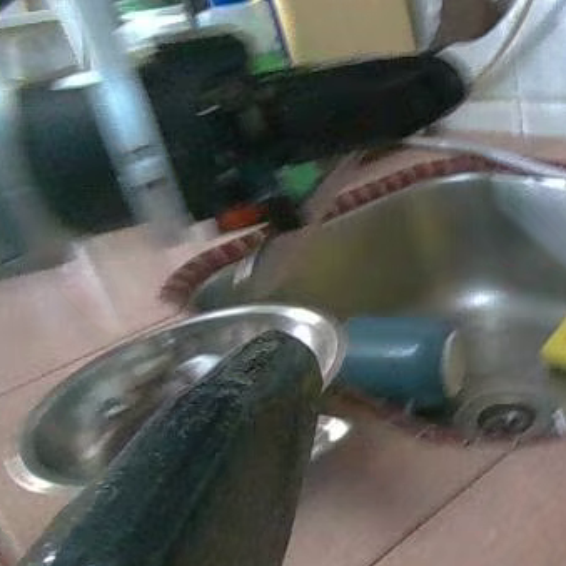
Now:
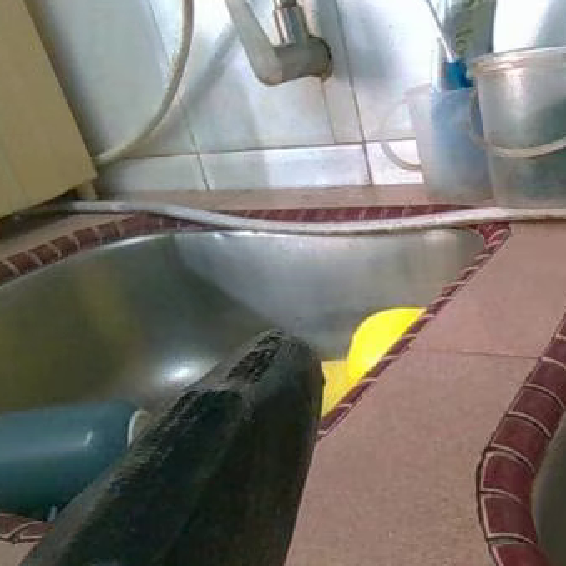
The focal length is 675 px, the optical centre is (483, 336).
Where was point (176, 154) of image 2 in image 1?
[498, 98]
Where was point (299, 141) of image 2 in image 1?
out of view
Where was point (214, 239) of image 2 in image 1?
[526, 184]
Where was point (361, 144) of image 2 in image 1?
out of view
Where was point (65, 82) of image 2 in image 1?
[415, 28]
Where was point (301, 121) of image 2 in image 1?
out of view
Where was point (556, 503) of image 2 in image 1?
out of view
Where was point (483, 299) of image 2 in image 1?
out of view
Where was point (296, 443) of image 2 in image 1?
on the gripper
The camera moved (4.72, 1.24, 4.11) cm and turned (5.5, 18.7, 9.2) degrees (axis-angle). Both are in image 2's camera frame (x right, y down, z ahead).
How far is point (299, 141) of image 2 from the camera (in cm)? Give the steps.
Same point in image 1: out of view, so can't triangulate
Depth ≈ 57.9 cm
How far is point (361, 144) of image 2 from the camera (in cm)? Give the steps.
Same point in image 1: out of view, so can't triangulate
Depth ≈ 56.0 cm
